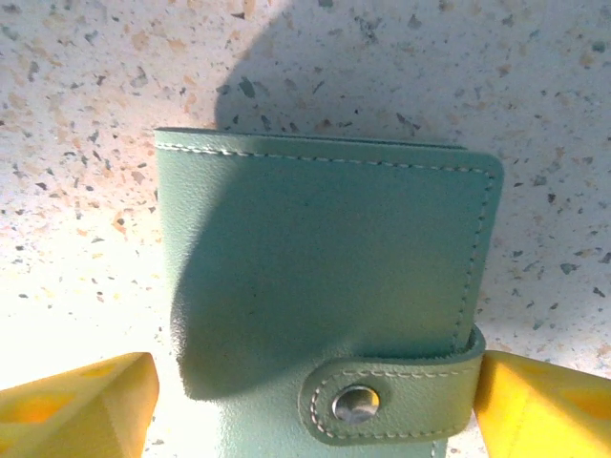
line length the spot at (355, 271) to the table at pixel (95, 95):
7.8 cm
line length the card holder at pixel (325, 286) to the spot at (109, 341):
7.9 cm
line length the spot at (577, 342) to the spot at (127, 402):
12.1 cm
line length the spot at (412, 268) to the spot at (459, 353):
2.4 cm
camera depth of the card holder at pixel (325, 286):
7.9 cm
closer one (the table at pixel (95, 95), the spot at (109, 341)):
the table at pixel (95, 95)
